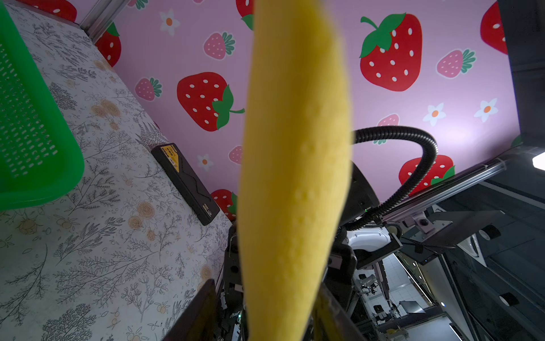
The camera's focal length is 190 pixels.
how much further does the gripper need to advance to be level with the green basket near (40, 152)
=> 17.8 centimetres
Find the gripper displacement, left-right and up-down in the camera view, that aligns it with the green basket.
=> 28.8 centimetres to the left, 0.7 centimetres up
